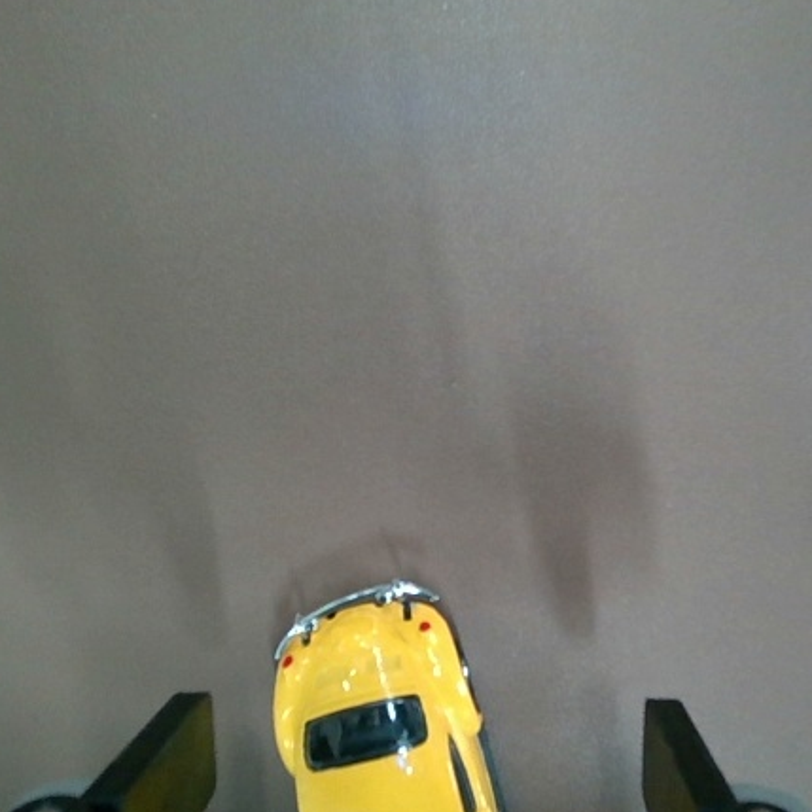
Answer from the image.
[request] What lateral offset separates the car from the gripper's fingertips?
[reply] Looks like 1.0 centimetres to the left.
[request] At what distance from the camera does the car appear?
[reply] The car sits about 14.9 centimetres away.
